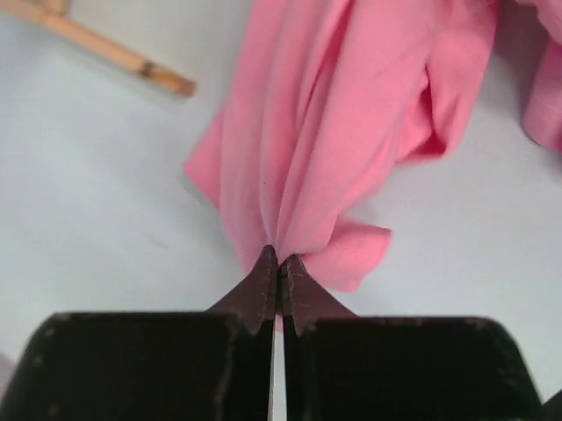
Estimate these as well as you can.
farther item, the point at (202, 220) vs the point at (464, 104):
the point at (202, 220)
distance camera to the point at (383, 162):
19.4 centimeters
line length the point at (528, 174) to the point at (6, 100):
43.0 centimeters
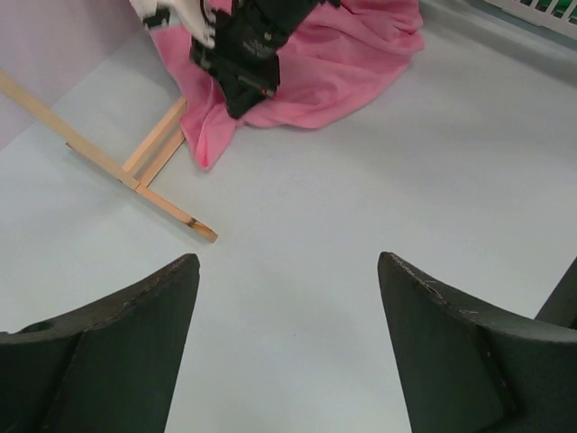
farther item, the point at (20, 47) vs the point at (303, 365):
the point at (20, 47)
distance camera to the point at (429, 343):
9.5 centimeters
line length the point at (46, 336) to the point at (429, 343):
8.9 centimeters
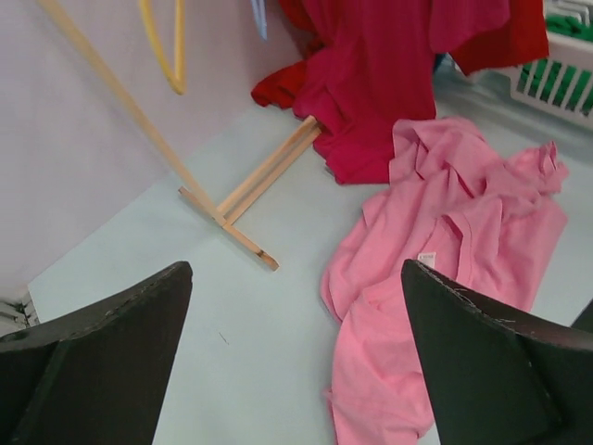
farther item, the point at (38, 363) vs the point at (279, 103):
the point at (279, 103)
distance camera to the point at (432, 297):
11.6 centimeters
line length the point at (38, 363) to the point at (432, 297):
10.3 centimeters
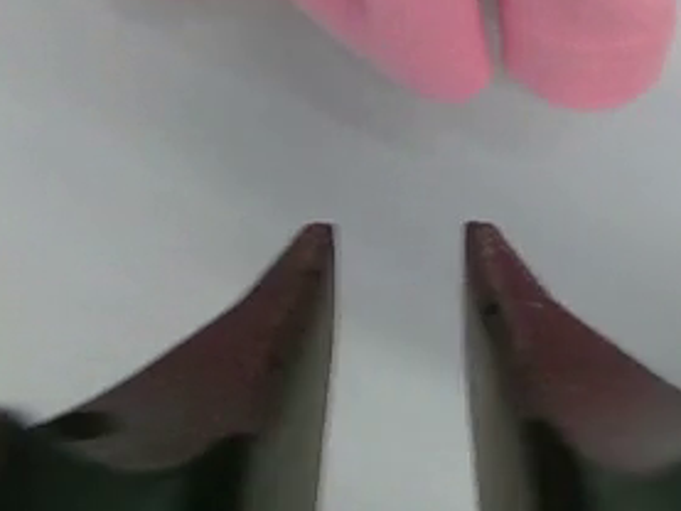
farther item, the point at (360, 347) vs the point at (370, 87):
the point at (360, 347)
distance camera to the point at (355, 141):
26.8 centimeters
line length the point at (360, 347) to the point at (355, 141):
7.2 centimeters
